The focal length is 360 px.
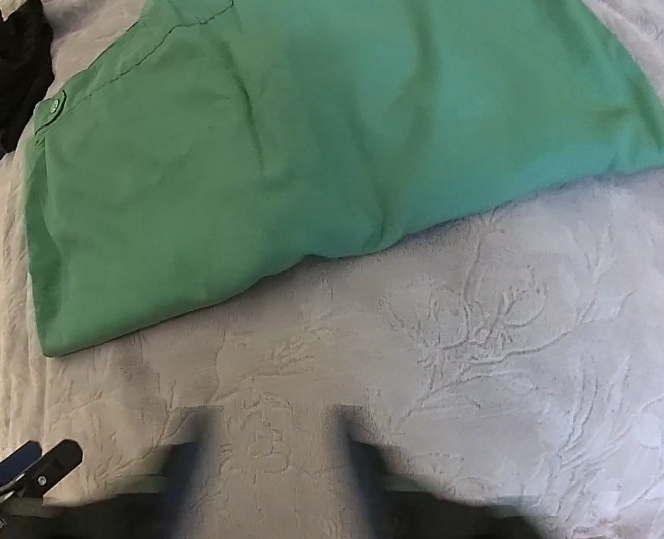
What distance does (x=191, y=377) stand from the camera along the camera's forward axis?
0.687 ft

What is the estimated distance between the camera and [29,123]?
355 mm

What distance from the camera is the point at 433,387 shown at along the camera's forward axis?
16.0 centimetres

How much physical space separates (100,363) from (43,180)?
0.193 metres

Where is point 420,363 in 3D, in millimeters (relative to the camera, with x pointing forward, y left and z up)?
(164, -43, -43)

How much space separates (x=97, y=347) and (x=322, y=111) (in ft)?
0.798

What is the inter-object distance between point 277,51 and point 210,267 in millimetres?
140

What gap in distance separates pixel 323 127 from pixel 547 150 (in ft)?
0.387

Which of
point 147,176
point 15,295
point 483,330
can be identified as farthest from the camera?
point 15,295

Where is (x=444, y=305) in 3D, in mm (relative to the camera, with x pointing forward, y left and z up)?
(165, -54, -16)

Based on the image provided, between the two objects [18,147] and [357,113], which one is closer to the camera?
[357,113]

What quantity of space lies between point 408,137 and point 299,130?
0.189ft

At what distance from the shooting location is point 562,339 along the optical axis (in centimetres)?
14.4

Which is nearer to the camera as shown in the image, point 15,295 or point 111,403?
point 111,403

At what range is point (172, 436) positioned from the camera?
8.12 inches

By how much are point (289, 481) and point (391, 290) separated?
11.9cm

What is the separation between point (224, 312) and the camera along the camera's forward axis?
0.690ft

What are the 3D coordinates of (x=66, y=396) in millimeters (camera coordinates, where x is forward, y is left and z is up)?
(243, 236, -108)

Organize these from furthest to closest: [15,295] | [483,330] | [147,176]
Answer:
[15,295]
[147,176]
[483,330]

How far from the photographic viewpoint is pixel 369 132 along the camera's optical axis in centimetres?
17.7

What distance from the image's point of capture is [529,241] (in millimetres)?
159

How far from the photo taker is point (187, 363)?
213 mm

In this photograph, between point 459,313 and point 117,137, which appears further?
point 117,137
